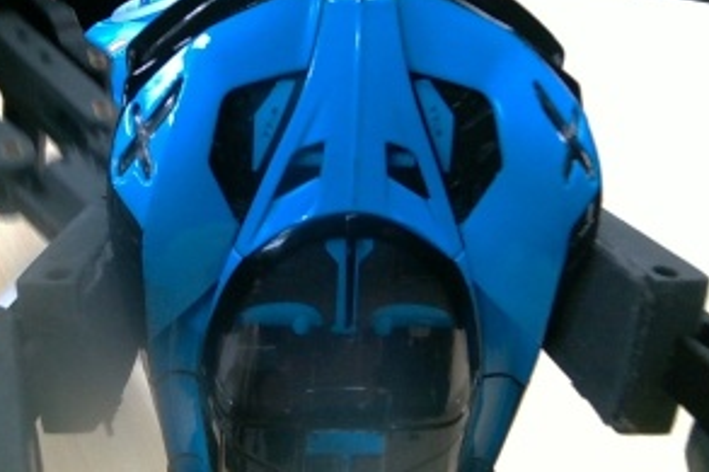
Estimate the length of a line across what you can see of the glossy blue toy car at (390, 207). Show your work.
Real size ≈ 6.3 cm
Edges: (122, 243), (597, 181)
Size in the image = √((597 - 122)² + (243 - 181)²) = 479 px
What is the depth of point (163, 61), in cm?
6.4
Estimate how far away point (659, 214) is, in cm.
25.2
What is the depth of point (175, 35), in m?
0.064
